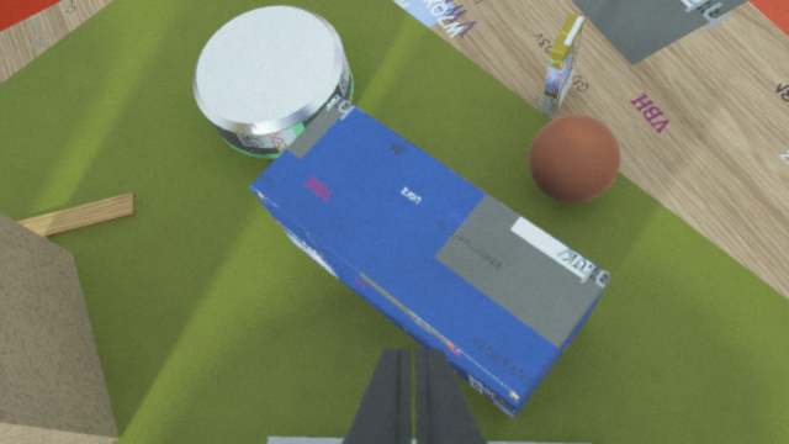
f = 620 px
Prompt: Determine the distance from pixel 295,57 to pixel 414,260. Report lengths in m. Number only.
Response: 0.150

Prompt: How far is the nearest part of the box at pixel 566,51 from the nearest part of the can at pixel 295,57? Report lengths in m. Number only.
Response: 0.106

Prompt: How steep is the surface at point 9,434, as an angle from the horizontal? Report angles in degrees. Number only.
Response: 90

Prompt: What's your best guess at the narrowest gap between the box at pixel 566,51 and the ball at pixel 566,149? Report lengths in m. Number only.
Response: 0.017

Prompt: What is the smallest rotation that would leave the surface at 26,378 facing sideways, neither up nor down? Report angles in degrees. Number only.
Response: 0

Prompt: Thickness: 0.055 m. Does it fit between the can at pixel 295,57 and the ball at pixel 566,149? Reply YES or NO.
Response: YES

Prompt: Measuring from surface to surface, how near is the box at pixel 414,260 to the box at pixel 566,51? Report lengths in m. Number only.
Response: 0.082

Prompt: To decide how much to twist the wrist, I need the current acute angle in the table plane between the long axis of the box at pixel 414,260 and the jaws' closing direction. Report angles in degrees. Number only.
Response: 40

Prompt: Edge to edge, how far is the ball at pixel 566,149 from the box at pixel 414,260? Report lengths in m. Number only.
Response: 0.035

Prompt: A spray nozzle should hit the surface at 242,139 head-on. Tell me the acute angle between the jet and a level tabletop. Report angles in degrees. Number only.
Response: 0

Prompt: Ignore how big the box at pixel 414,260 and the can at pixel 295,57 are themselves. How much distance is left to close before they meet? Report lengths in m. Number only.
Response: 0.026

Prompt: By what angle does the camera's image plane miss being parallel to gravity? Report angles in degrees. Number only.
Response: 65

